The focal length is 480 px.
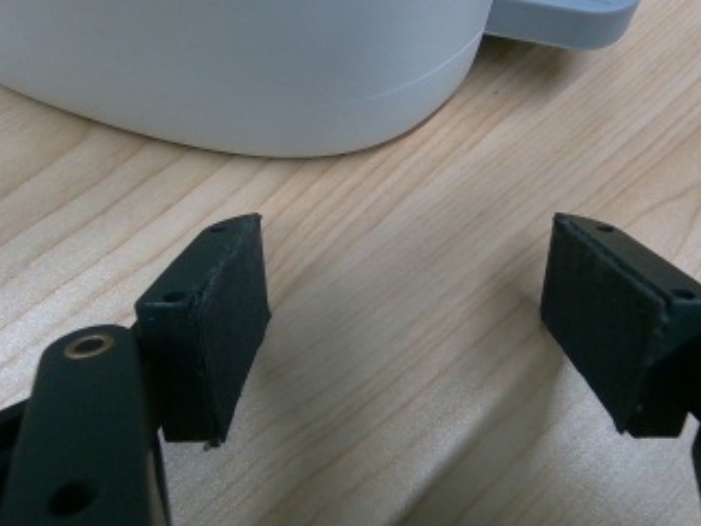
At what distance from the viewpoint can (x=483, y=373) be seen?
0.319 ft

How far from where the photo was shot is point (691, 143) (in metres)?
0.122

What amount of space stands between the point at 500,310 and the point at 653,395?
4.0 centimetres

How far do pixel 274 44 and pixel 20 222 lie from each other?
0.077 metres

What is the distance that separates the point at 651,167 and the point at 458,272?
6.1cm

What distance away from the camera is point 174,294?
67 mm

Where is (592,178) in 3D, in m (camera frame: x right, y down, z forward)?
(0.062, -0.022, 0.118)

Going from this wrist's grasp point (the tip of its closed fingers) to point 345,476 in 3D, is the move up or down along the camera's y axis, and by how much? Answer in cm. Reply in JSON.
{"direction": "down", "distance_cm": 3.4}

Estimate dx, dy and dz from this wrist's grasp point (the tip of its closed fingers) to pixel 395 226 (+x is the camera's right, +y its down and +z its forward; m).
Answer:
(-0.005, -0.015, 0.002)

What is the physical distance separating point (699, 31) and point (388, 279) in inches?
5.12

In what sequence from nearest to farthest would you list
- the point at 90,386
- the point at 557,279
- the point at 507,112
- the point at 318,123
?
the point at 90,386, the point at 557,279, the point at 318,123, the point at 507,112

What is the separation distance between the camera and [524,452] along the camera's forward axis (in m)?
0.090

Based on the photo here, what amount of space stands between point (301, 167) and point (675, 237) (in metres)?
0.093

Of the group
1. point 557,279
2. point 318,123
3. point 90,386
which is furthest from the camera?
point 318,123

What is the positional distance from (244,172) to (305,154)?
1.7cm

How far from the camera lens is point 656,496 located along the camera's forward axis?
8.6cm

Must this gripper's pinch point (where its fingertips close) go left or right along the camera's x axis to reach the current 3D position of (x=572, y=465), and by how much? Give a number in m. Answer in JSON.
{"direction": "right", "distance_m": 0.027}

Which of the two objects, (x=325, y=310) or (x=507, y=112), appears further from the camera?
(x=507, y=112)

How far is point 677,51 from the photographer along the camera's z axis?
5.43 inches

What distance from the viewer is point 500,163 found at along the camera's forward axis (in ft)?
0.397

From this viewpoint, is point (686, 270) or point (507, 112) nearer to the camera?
point (686, 270)

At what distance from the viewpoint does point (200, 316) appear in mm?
66

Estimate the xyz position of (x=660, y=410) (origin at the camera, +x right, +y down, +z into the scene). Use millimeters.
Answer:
(45, 21, 66)

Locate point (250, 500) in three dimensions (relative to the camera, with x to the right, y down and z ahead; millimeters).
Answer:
(-18, 44, 89)

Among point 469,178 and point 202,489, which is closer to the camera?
point 202,489

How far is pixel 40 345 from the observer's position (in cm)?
10.4

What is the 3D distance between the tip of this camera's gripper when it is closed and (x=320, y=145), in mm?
42
